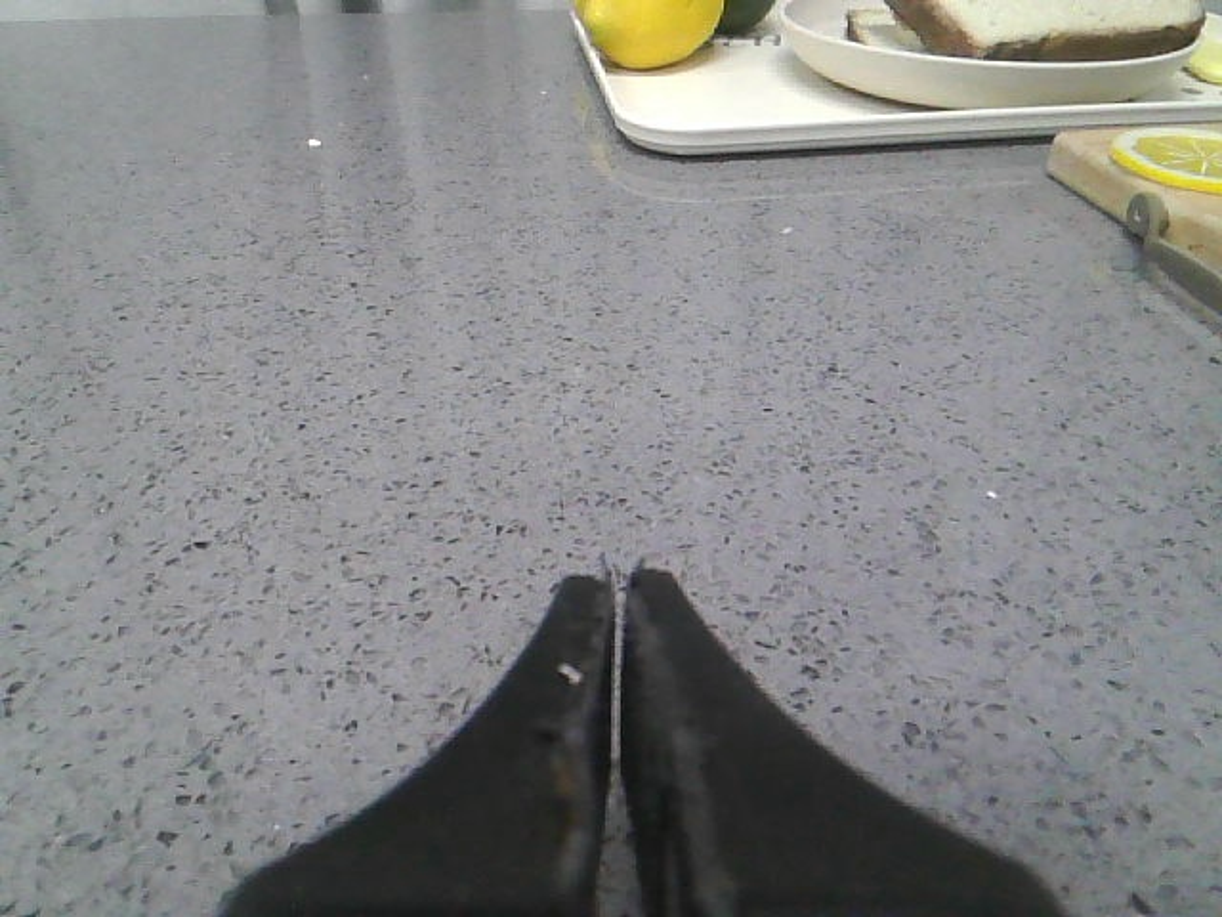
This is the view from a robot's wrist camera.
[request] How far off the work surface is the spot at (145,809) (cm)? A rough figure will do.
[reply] The spot at (145,809) is 0 centimetres above the work surface.
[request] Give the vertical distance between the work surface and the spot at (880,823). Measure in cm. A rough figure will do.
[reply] Measured up from the work surface, the spot at (880,823) is at 7 centimetres.
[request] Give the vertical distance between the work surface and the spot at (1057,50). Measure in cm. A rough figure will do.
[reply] The spot at (1057,50) is 3 centimetres above the work surface.
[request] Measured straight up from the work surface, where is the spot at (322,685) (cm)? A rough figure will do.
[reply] Measured up from the work surface, the spot at (322,685) is at 0 centimetres.
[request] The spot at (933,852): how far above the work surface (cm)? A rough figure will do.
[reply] Measured up from the work surface, the spot at (933,852) is at 7 centimetres.
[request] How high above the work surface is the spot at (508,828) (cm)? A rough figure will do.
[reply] The spot at (508,828) is 7 centimetres above the work surface.
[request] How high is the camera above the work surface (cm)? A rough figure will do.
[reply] The camera is 13 centimetres above the work surface.
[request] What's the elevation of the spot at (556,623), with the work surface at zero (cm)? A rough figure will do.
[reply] Relative to the work surface, the height of the spot at (556,623) is 5 centimetres.
